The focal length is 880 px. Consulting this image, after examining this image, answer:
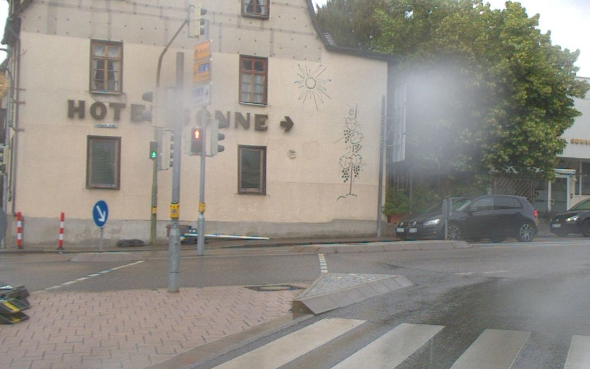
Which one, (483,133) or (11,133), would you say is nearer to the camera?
(11,133)

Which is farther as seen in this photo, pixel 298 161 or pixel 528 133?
pixel 528 133

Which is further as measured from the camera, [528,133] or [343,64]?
[528,133]

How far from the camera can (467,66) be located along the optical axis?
112ft

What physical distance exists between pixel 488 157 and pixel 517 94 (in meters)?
2.64

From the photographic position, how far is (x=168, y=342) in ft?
28.2

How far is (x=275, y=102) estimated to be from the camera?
31.8m

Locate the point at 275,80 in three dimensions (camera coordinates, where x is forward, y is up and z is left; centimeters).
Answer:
(3181, 355, 70)

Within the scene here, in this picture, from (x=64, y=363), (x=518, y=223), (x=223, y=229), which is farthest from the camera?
(x=223, y=229)

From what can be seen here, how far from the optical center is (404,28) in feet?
118

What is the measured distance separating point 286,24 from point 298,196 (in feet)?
19.5

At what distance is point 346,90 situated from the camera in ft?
107

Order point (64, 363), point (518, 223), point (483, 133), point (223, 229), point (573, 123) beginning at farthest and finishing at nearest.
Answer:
point (573, 123) → point (483, 133) → point (223, 229) → point (518, 223) → point (64, 363)

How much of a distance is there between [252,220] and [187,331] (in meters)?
22.2

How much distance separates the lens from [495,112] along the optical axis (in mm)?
34091

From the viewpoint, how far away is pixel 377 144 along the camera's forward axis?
108 ft

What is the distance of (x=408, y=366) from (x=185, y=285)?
682 centimetres

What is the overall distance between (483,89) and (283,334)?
27812 mm

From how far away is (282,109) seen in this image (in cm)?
3185

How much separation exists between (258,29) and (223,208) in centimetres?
623

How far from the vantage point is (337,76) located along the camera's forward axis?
3264cm

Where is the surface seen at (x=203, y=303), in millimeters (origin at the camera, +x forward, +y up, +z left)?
(11143, -1423, 1143)

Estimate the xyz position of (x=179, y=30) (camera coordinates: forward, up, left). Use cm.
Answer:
(3066, 502, 393)
